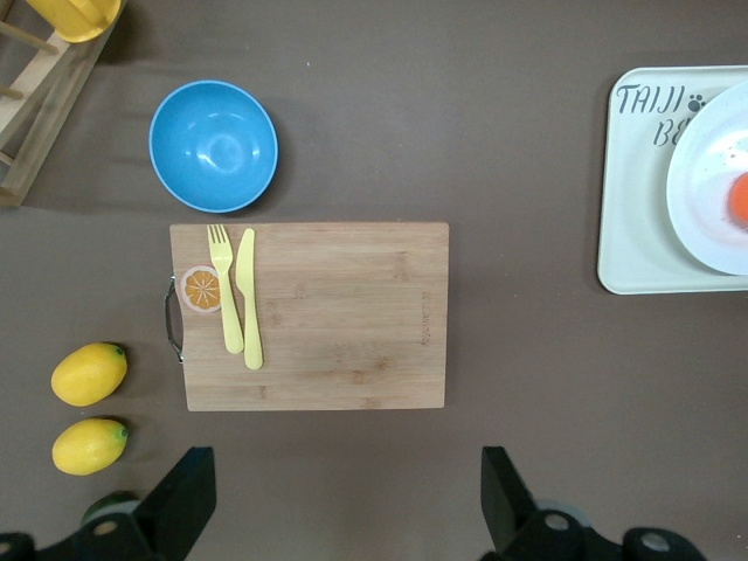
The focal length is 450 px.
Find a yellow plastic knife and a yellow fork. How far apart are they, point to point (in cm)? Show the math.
Yellow plastic knife: at (246, 257), depth ~ 53.6 cm
Yellow fork: at (222, 256), depth ~ 53.2 cm
Difference in the image plane ~ 2.7 cm
Depth difference = 53.6 - 53.2 = 0.4 cm
Distance = sqrt(difference in the image plane**2 + depth difference**2) = sqrt(2.7**2 + 0.4**2) = 2.7 cm
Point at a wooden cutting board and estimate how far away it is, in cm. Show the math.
Location: (352, 292)
Opposite edges: (183, 317), (446, 315)
Size in the image = sqrt((446 - 183)**2 + (317 - 315)**2) = 263 px
Physical size ~ 32.1 cm
Depth = focal length * physical size / size in the image = 450 * 32.1 / 263 = 54.9 cm
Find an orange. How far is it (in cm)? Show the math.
Location: (199, 286)
Opposite edges: (198, 265), (201, 312)
Size in the image = sqrt((201 - 198)**2 + (312 - 265)**2) = 47 px
Physical size ~ 5.7 cm
Depth = focal length * physical size / size in the image = 450 * 5.7 / 47 = 54.6 cm
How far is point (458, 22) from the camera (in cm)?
50.6
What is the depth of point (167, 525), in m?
0.118
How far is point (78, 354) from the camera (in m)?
0.530
